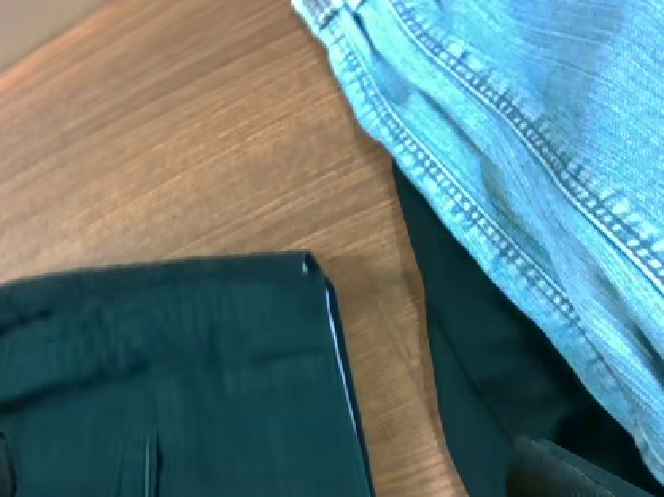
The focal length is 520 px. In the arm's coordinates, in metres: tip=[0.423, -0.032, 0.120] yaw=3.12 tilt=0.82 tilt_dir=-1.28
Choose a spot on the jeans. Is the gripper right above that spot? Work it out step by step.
Jeans: at (571, 108)
Spot straight below the gripper: (369, 458)
Error right in the picture ≈ 0.085 m
Error up in the picture ≈ 0.121 m
Picture right, in the arm's axes = (cos(yaw), sin(yaw)) = (cos(3.12), sin(3.12)) = (-1.000, 0.022)
Picture up, in the arm's axes = (-sin(yaw), cos(yaw)) = (-0.022, -1.000)
Move = error right · picture right + error up · picture up = 0.085 · (-1.000, 0.022) + 0.121 · (-0.022, -1.000) = (-0.088, -0.119) m
Target = tip + move = (0.423, -0.032) + (-0.088, -0.119) = (0.335, -0.151) m
Distance to move = √((-0.088)² + (-0.119)²) = 0.148 m
Lined up (within 0.02 m)? 0.148 ≥ 0.02, so no
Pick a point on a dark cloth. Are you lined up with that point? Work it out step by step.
Dark cloth: at (154, 375)
Spot straight below the gripper: (369, 458)
Error right in the picture ≈ -0.102 m
Error up in the picture ≈ 0.037 m
Picture right, in the arm's axes = (cos(yaw), sin(yaw)) = (cos(3.12), sin(3.12)) = (-1.000, 0.022)
Picture up, in the arm's axes = (-sin(yaw), cos(yaw)) = (-0.022, -1.000)
Move = error right · picture right + error up · picture up = -0.102 · (-1.000, 0.022) + 0.037 · (-0.022, -1.000) = (0.101, -0.039) m
Target = tip + move = (0.423, -0.032) + (0.101, -0.039) = (0.524, -0.071) m
Distance to move = √(0.101² + (-0.039)²) = 0.108 m
Lined up (within 0.02 m)? 0.108 ≥ 0.02, so no
